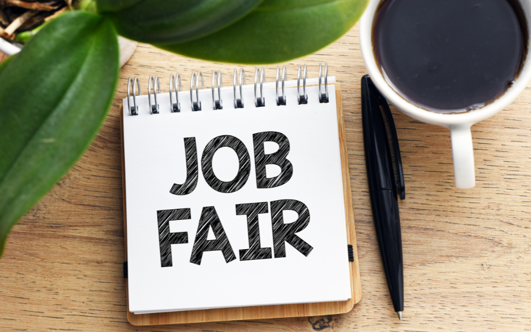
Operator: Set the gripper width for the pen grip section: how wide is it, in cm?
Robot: 1.3 centimetres
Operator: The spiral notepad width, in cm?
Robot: 12.9 centimetres
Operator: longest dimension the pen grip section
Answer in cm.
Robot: 6.8 centimetres
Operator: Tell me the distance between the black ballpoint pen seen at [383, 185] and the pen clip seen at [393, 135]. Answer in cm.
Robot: 3.0 centimetres
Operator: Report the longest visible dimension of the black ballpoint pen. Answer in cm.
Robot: 13.8 centimetres
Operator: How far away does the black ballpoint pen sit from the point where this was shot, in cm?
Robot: 30.1 centimetres
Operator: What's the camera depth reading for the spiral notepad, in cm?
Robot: 30.7 centimetres
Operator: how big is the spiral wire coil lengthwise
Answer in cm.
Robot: 11.5 centimetres
